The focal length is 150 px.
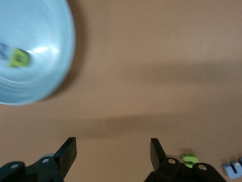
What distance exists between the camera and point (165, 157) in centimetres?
11.5

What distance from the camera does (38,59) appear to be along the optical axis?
0.217 m

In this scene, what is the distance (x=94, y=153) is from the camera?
248mm

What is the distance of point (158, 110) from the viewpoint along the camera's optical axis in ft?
0.744

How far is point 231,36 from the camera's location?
7.88 inches

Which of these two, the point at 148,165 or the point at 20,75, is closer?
the point at 20,75

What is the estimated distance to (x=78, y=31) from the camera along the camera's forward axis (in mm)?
211

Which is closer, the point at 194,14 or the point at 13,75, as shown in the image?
the point at 194,14

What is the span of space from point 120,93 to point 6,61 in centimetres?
18.0

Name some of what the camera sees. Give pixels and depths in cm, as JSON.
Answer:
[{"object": "blue plate", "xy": [41, 79], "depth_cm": 21.7}]

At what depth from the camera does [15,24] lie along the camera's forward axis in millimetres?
211

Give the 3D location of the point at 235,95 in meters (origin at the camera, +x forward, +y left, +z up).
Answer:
(0.215, -0.168, -0.004)

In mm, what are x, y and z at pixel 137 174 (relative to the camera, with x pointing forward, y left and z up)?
(251, -27, -141)

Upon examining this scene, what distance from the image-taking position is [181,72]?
214 millimetres

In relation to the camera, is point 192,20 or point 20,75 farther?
point 20,75

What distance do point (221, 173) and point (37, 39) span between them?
359mm

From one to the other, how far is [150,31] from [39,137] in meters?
0.247

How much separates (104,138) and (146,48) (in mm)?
155
